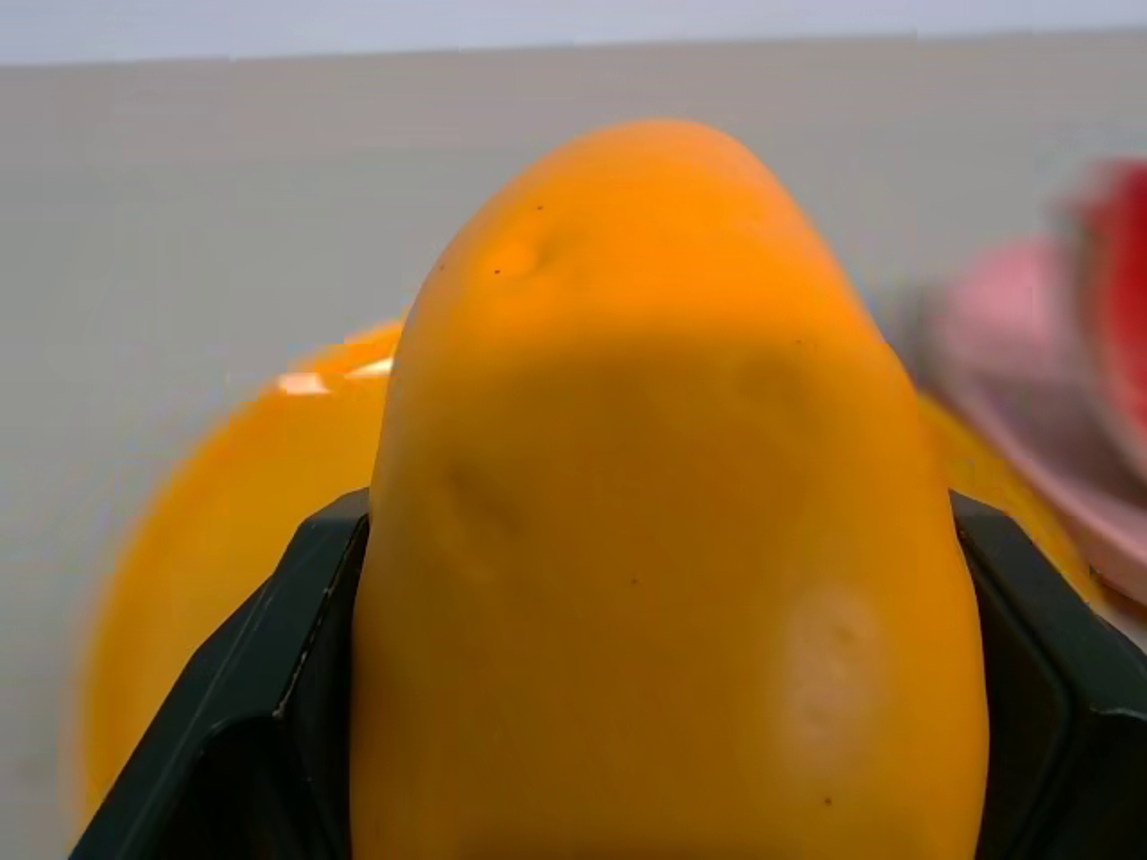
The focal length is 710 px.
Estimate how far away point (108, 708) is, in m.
0.136
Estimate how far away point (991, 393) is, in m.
0.216
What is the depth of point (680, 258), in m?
0.068
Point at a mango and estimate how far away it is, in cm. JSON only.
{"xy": [667, 622], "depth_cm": 5.8}
